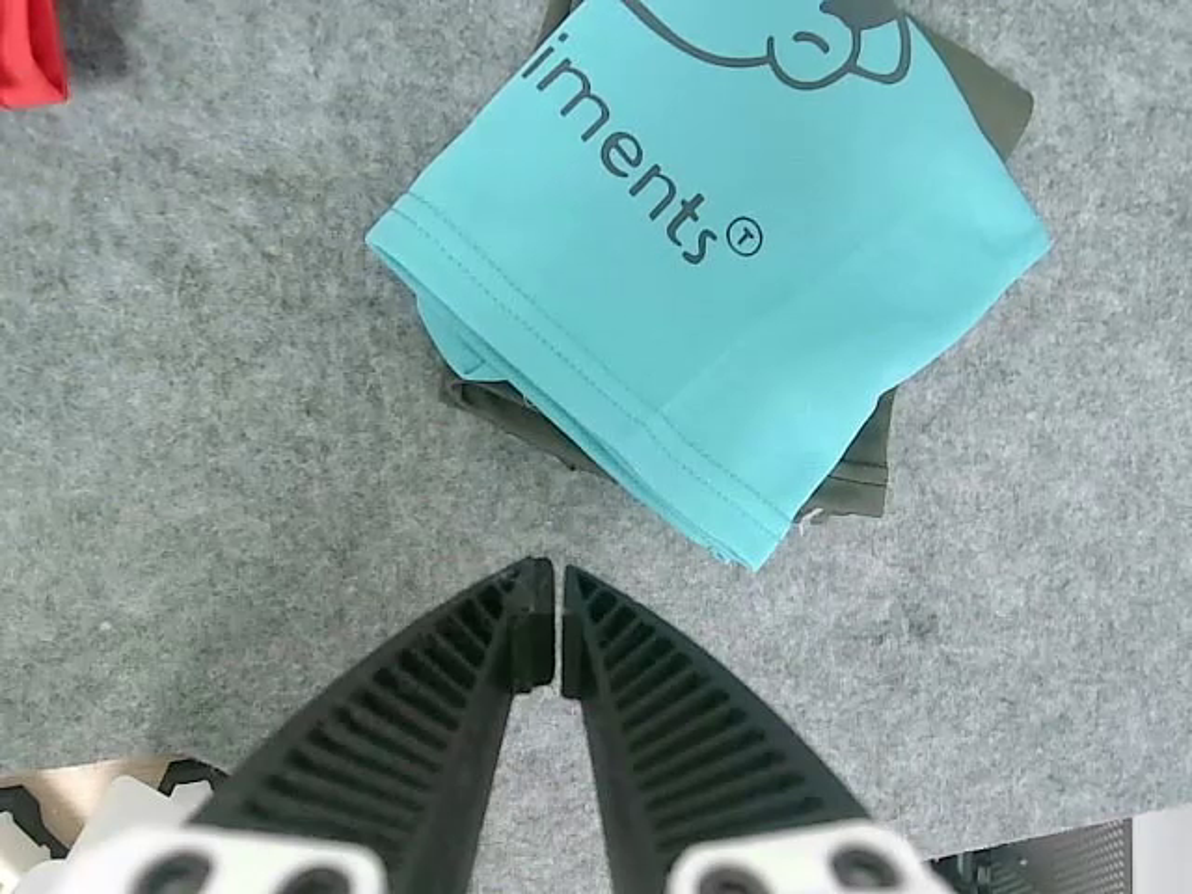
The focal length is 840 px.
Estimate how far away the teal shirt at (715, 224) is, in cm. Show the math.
True size ≈ 13.8 cm
Endpoints: (532, 58), (891, 385)
Apparent size = √((891 - 532)² + (385 - 58)²) = 486 px
Depth = focal length × true size / apparent size = 840 × 13.8 / 486 = 23.9 cm
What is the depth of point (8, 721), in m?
0.250
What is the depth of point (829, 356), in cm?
24.6
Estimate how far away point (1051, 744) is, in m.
0.350
